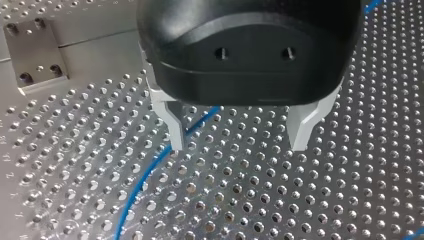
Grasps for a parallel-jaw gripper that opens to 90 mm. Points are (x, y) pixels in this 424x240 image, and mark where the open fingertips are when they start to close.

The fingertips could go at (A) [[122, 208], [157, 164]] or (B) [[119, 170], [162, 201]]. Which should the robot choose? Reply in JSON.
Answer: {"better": "B", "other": "finger_hits_object"}

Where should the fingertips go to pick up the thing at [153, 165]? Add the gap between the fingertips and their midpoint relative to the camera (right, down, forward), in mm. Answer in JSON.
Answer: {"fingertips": [[134, 170], [157, 185]], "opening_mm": 27, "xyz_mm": [-65, 45, 285]}

